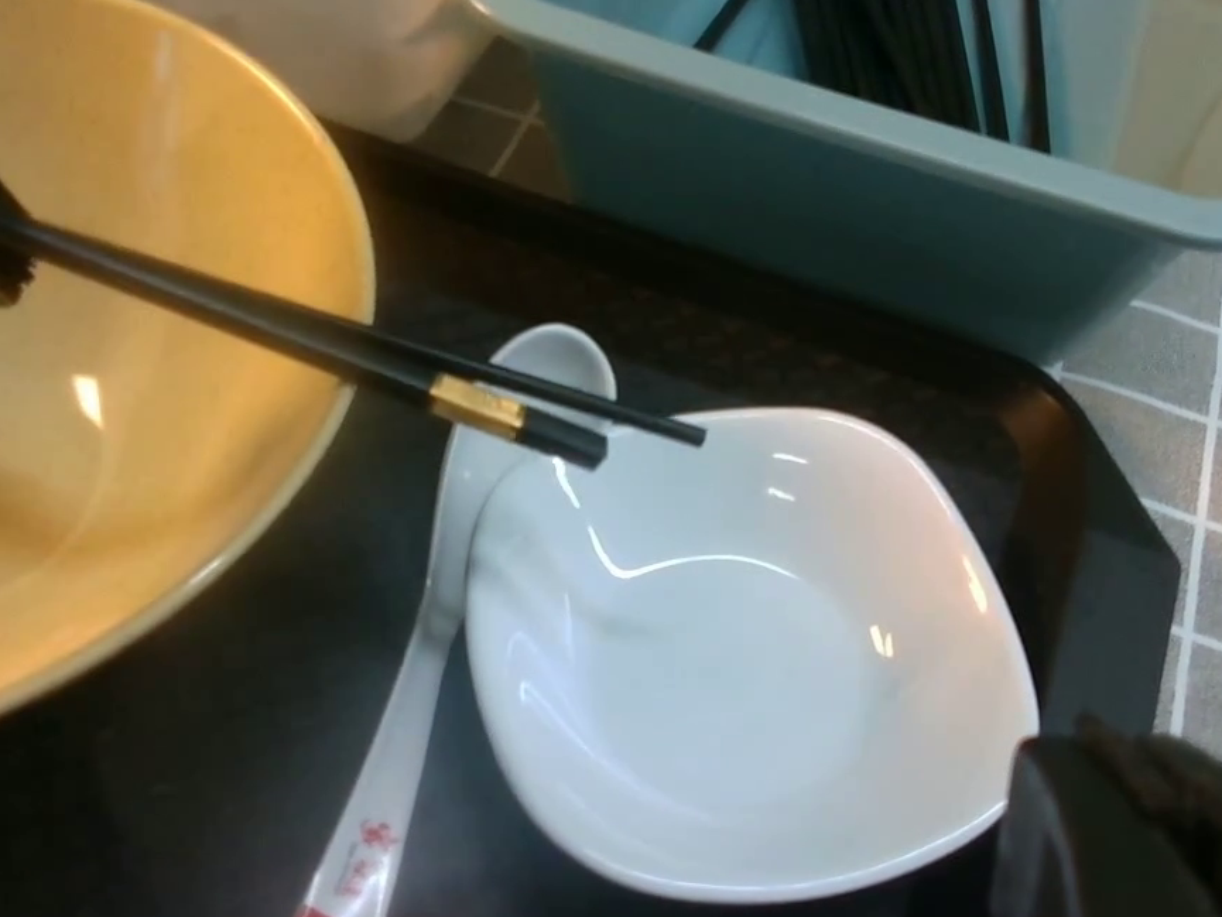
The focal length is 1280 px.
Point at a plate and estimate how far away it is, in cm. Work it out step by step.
Location: (749, 659)
Endpoints: (488, 734), (1000, 586)
Apparent size = √((1000 − 488)² + (734 − 586)²) = 533 px
Physical size ≈ 12.6 cm
Depth = focal length × physical size ÷ apparent size = 1280 × 12.6 ÷ 533 = 30.3 cm
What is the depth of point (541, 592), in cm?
31.2
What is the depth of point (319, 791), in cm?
30.1
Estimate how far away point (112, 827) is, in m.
0.29
